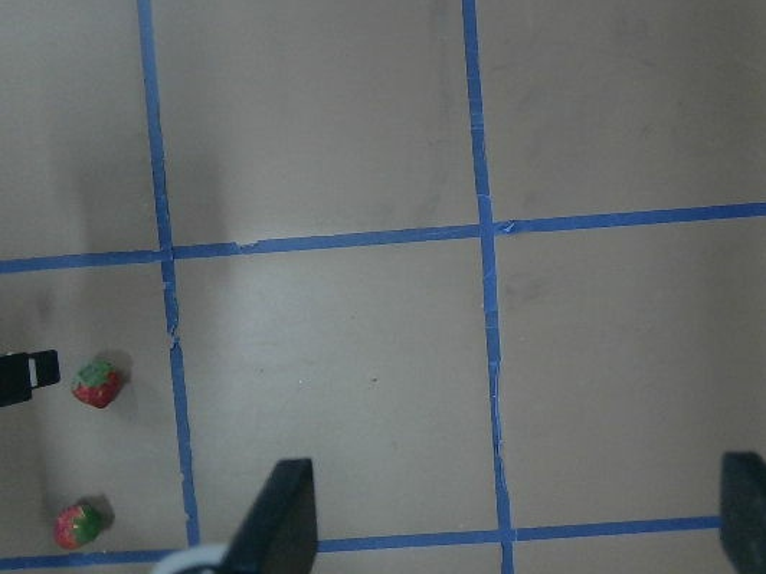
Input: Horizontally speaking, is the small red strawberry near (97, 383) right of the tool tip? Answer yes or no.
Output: No.
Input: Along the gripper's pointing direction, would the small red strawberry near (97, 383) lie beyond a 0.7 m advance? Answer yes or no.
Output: No.
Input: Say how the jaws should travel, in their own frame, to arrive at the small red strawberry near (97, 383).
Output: Left by 0.288 m, then down by 0.090 m, then forward by 0.325 m.
